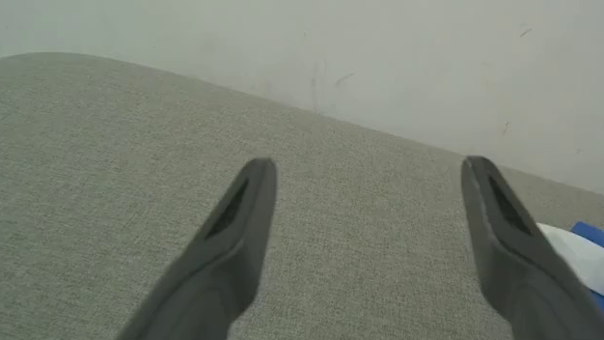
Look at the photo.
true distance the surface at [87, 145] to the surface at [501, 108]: 46.6 cm
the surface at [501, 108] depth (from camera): 58.6 cm
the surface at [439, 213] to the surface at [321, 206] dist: 9.2 cm
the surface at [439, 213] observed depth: 36.0 cm
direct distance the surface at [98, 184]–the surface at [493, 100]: 45.9 cm
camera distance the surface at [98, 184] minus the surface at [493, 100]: -25.1 cm
